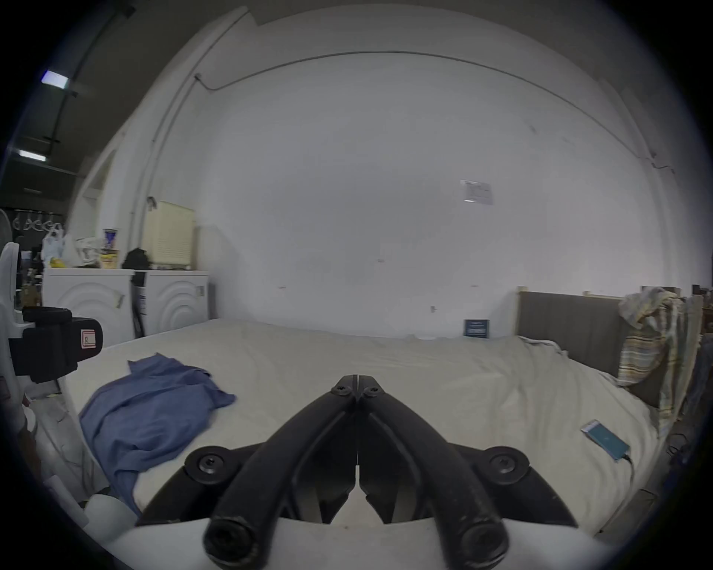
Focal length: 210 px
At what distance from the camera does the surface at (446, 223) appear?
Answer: 1.23 metres.
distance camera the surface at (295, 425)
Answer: 0.06 metres.
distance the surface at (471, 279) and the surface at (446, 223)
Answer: 0.38 metres.
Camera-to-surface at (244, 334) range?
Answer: 1.00 metres.
